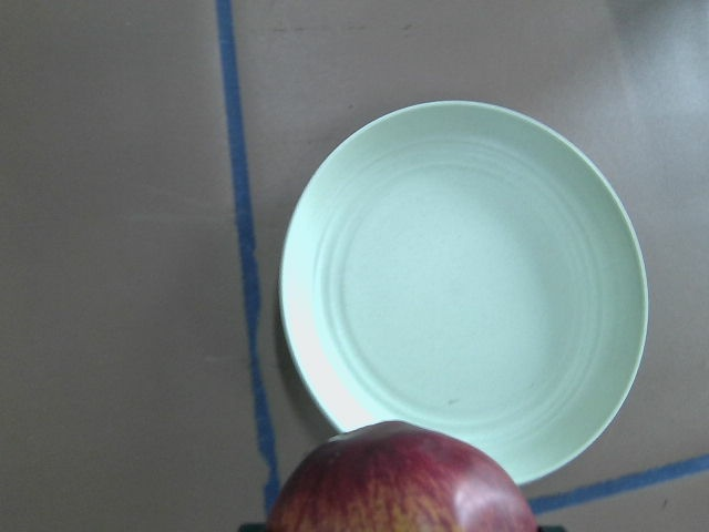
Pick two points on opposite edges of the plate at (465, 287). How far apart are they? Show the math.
Real span ≈ 23.0 cm
Edges: (287, 230), (645, 334)
Apparent span = √((645 − 287)² + (334 − 230)²) = 373 px
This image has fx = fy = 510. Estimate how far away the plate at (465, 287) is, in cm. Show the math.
Depth = focal length × real span ÷ apparent span = 510 × 23.0 ÷ 373 = 31.4 cm
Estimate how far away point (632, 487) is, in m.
0.329
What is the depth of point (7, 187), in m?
0.298
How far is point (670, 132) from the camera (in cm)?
38.5
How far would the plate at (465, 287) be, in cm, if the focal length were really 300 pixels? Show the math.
Depth = focal length × real span ÷ apparent span = 300 × 23.0 ÷ 373 = 18.5 cm
